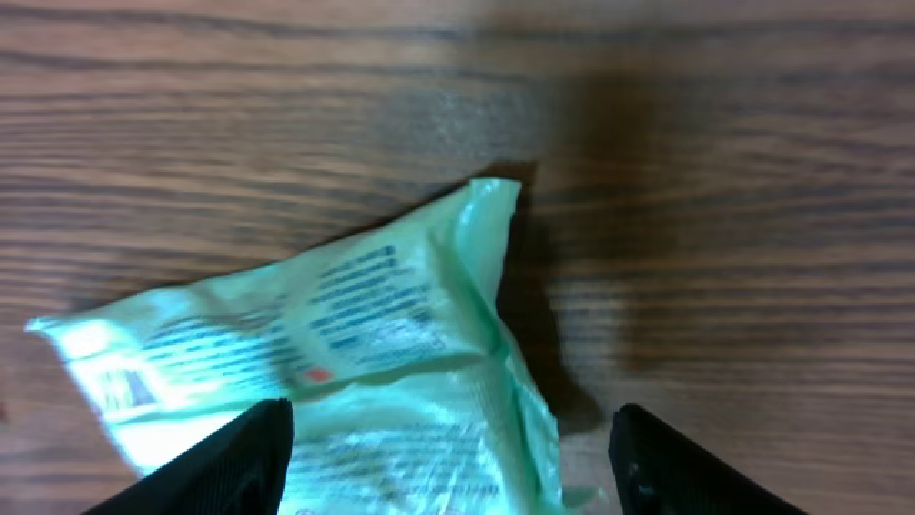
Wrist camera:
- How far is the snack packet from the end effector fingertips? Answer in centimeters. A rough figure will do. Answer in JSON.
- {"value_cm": 3}
